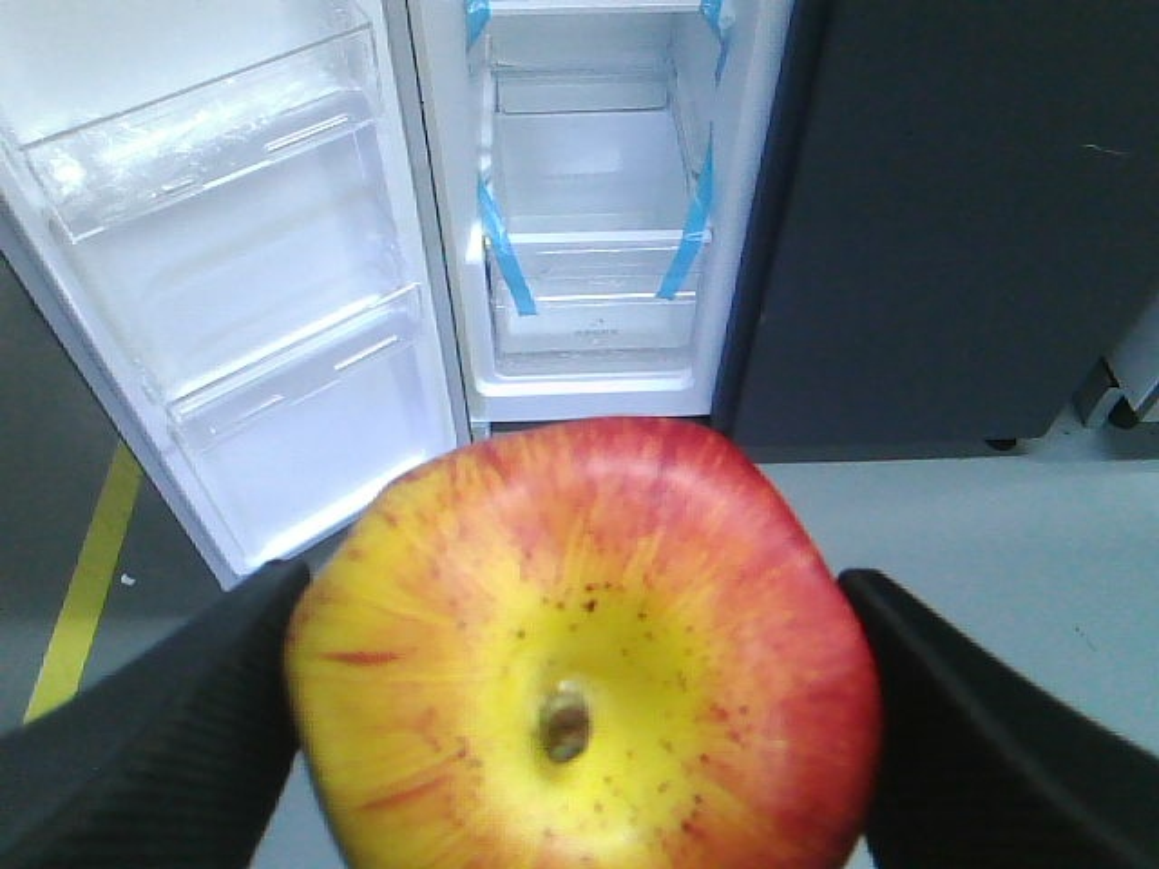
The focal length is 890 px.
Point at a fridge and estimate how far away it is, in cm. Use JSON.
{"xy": [328, 239], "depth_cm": 88.9}
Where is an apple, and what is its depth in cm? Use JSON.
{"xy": [576, 650], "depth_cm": 9.9}
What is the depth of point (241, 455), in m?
1.006
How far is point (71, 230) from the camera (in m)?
0.643
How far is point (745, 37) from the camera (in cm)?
95.2
